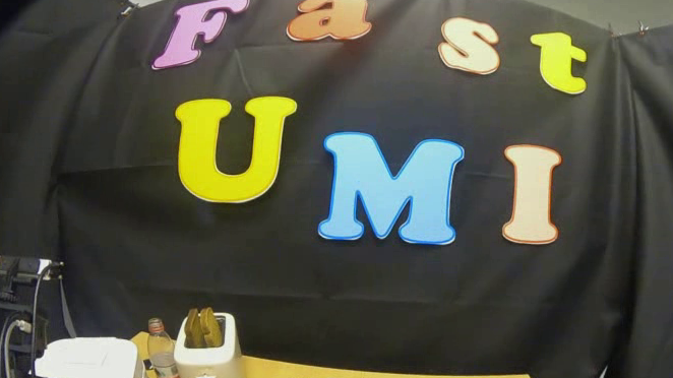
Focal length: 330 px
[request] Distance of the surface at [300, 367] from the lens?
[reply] 68.1cm
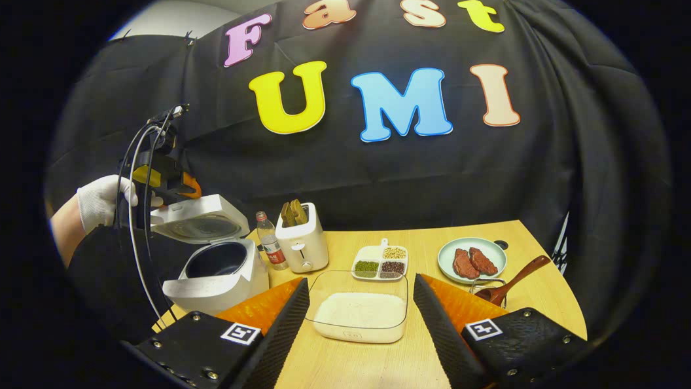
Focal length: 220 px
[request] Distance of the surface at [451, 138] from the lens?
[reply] 66.6cm
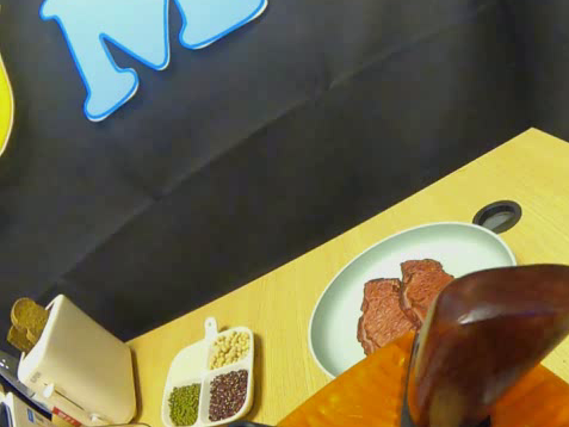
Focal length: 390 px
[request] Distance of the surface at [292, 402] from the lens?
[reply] 31.5cm
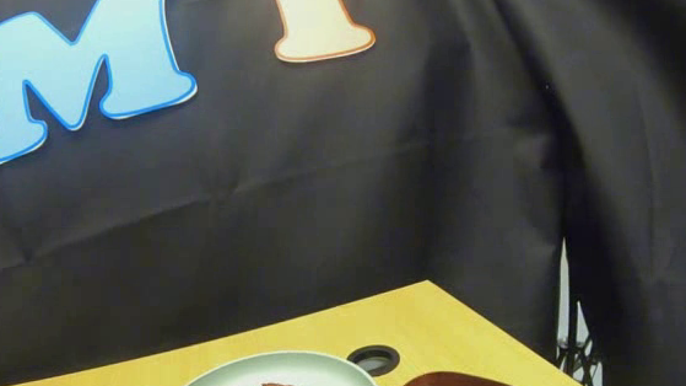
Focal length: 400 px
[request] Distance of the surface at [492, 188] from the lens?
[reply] 60.7cm
